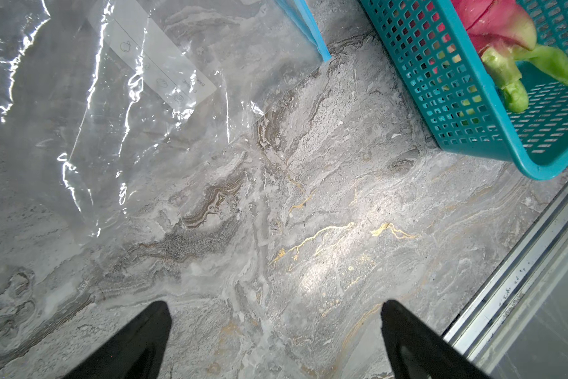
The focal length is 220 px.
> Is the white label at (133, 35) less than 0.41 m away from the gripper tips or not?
Yep
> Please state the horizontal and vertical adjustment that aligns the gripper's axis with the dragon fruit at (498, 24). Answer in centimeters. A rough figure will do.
Go 23 cm right and 13 cm up.
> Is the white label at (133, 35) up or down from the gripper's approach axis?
Move the gripper up.
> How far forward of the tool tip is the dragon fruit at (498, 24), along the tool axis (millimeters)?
The dragon fruit at (498, 24) is 216 mm ahead.
